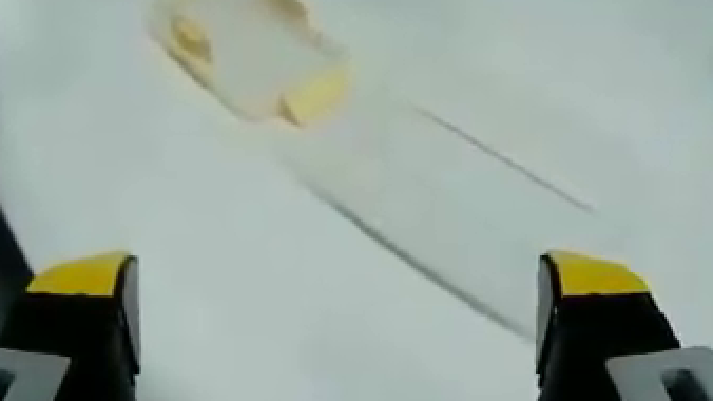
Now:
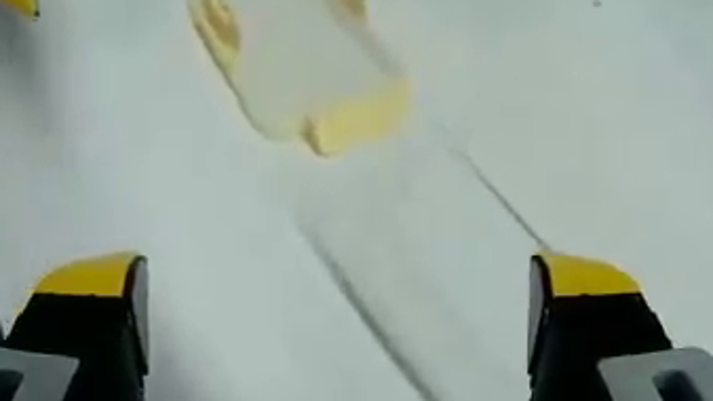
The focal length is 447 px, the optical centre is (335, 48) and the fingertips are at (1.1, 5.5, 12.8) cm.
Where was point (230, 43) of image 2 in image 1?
[203, 56]
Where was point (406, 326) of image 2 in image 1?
[411, 240]
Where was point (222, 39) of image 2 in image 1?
[194, 54]
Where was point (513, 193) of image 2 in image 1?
[474, 129]
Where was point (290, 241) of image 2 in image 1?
[290, 195]
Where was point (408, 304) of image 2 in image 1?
[408, 223]
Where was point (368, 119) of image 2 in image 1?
[329, 93]
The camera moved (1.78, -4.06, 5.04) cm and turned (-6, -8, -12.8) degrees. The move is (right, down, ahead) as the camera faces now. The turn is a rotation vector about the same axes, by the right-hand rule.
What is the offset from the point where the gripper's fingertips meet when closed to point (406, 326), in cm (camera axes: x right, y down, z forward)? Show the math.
Match in image 1: (411, 240)
Lens distortion: too large to triangulate
Estimated depth ≈ 18.0 cm
Right of the camera ≈ 3.3 cm
Down from the camera ≈ 13.1 cm
From the fingertips = (right, down, depth) − fingertips = (3.3, 13.1, 18.0) − (1.1, 5.5, 12.8) = (2.2, 7.6, 5.2) cm
Between the fingers? no
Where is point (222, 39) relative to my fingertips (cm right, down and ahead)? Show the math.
Match in image 1: (194, 54)
Lens distortion: small
Corrected for the turn = (194, 54) rotated by (6, 8, 12.8) degrees = (266, -16)
Shift in y = -16 − 39 = -55 px
Pixels from centre = -16 − 48 = -64 px
Depth = (focal length × move down − pixels from centre × move ahead) ÷ shift = (447 × (-4.06) − (-64) × 5.04) ÷ (-55) = (-1814.82 − (-322.56)) ÷ (-55) = -1492.26 ÷ (-55) = 27.1 cm
Right of the camera ≈ -7.0 cm
Down from the camera ≈ -0.6 cm
From the fingertips = (right, down, depth) − fingertips = (-7.0, -0.6, 27.1) − (1.1, 5.5, 12.8) = (-8.1, -6.1, 14.3) cm
Between the fingers? no
